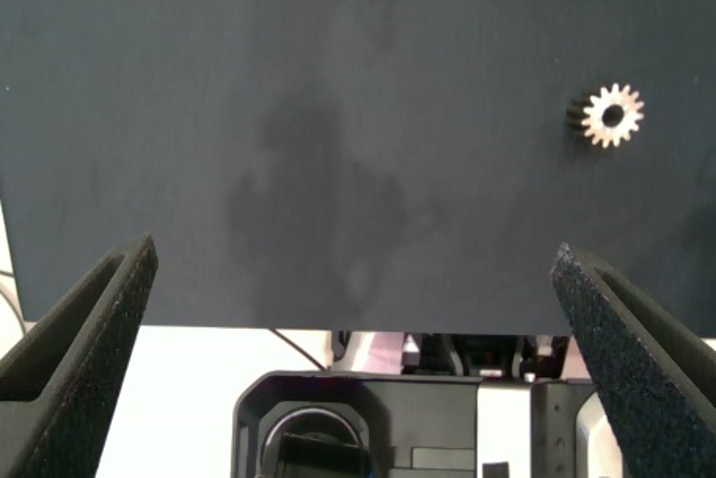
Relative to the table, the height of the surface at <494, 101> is 0.00 m.
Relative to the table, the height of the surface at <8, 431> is 0.33 m.
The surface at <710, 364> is 0.31 m above the table.
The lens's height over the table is 0.39 m.
